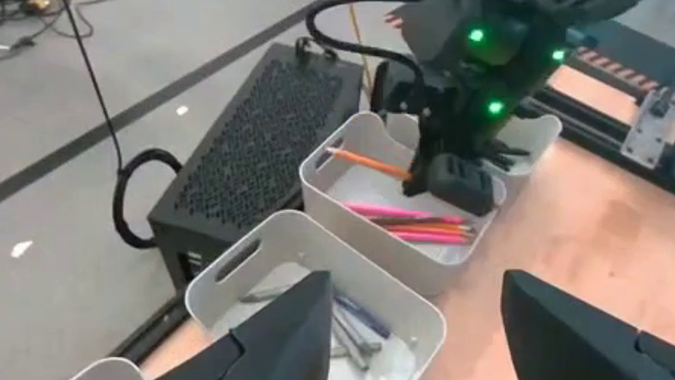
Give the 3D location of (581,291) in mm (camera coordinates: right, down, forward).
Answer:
(277, 114, 532)

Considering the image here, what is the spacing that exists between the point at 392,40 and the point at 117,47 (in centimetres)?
122.1

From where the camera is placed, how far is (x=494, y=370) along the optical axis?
0.467 meters

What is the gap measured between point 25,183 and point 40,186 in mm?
51

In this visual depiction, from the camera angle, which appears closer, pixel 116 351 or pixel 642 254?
pixel 116 351

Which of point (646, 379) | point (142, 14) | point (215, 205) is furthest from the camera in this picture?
point (142, 14)

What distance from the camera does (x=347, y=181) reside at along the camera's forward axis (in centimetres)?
60.6

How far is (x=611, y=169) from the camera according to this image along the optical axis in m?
0.667

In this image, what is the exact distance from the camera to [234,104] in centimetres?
111.3

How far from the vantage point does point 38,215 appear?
1543 mm

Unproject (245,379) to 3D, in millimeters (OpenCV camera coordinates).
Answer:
(-11, 24, 61)

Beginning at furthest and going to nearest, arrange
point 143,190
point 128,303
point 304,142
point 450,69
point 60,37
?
point 60,37 → point 143,190 → point 128,303 → point 304,142 → point 450,69

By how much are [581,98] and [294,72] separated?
0.671m

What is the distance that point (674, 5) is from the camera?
2809mm

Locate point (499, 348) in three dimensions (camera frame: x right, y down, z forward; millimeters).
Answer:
(165, 161, 482)

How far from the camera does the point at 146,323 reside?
0.462 meters

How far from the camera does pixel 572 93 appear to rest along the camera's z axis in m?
0.764

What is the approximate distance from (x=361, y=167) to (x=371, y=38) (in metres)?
1.907

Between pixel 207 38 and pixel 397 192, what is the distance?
1.898 meters

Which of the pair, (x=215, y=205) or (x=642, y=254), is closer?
(x=642, y=254)

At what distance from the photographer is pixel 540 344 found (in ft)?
0.272

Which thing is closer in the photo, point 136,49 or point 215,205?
point 215,205

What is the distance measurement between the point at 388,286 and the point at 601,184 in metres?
0.383
